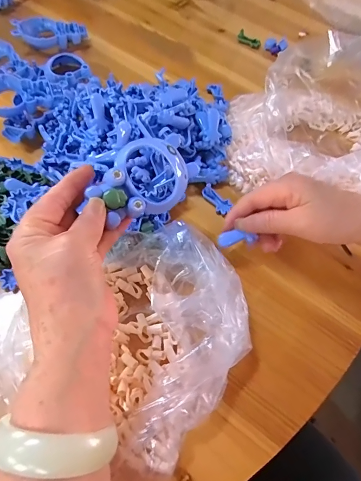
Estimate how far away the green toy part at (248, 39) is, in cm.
55.6
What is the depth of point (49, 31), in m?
0.493
